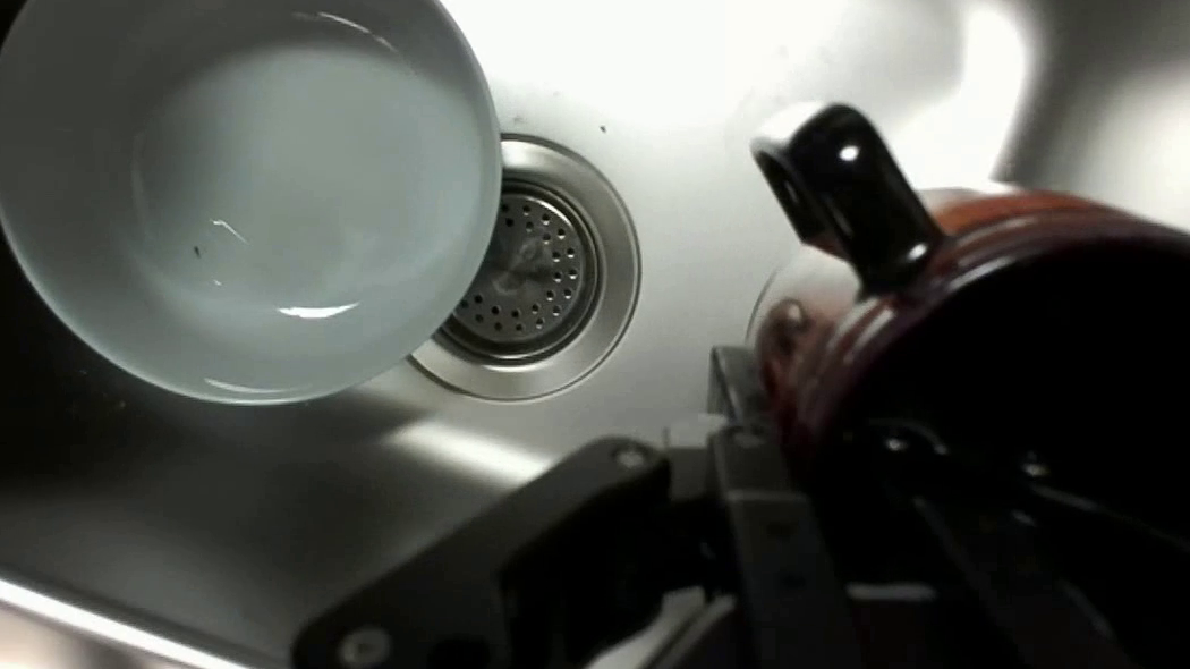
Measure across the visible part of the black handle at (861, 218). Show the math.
True size ≈ 3.2 cm
Edge pixels: (799, 122), (905, 286)
Apparent size = √((905 − 799)² + (286 − 122)²) = 195 px
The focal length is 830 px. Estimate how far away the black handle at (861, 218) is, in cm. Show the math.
Depth = focal length × true size / apparent size = 830 × 3.2 / 195 = 13.6 cm
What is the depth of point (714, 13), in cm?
36.2
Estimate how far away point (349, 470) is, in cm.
38.2
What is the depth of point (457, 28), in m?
0.30
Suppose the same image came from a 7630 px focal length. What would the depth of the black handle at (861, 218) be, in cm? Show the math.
Depth = focal length × true size / apparent size = 7630 × 3.2 / 195 = 125.2 cm
